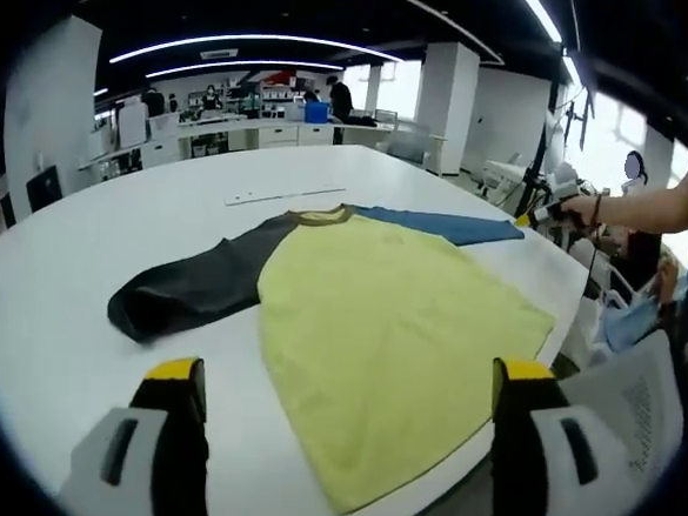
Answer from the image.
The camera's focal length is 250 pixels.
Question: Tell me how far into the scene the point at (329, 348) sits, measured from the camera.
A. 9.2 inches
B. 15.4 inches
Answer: A

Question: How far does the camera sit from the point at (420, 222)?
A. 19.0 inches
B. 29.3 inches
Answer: A

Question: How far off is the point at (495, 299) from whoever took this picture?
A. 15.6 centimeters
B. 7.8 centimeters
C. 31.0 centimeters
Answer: C

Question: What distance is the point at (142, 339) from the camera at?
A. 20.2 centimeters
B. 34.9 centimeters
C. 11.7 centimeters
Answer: A

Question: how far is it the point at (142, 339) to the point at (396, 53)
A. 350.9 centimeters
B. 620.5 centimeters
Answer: B

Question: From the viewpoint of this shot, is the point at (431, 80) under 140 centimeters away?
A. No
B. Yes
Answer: A

